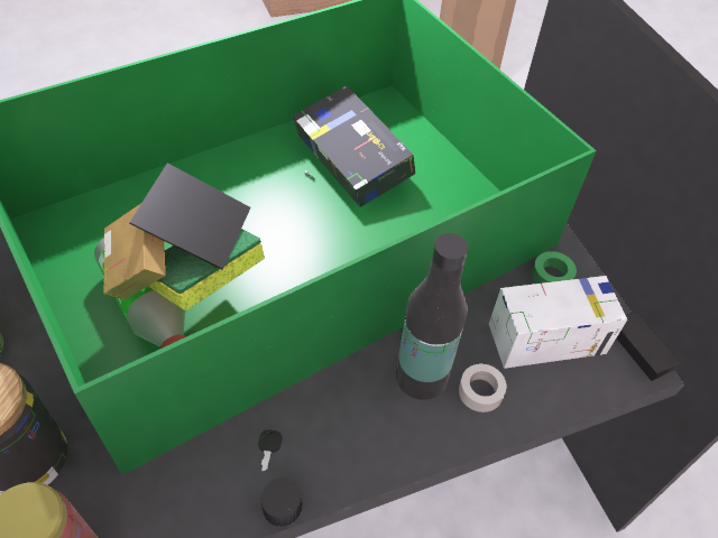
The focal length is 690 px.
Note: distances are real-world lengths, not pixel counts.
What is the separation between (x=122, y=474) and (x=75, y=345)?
0.556 feet

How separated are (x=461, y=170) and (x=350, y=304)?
369 mm

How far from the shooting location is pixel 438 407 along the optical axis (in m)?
0.76

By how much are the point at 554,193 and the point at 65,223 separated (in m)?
0.62

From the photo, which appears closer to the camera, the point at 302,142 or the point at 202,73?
the point at 202,73

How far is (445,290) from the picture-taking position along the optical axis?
2.063 feet

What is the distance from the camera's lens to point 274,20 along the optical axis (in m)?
2.52

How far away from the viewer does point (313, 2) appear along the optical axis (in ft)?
8.33

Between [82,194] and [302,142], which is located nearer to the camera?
[82,194]

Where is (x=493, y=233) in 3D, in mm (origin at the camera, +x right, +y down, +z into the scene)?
(155, -41, 785)

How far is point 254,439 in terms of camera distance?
72.8cm

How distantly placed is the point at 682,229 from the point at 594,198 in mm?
214

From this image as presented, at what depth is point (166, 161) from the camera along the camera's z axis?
0.97 m

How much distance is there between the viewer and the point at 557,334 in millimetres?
752

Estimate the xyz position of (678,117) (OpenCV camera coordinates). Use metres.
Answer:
(0.455, -0.217, 0.953)

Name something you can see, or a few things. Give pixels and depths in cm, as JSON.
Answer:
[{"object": "tile", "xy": [192, 216], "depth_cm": 75.2}, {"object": "block", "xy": [646, 348], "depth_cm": 79.4}]

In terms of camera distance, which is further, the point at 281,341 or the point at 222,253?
the point at 222,253

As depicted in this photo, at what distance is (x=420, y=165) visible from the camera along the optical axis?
3.277ft
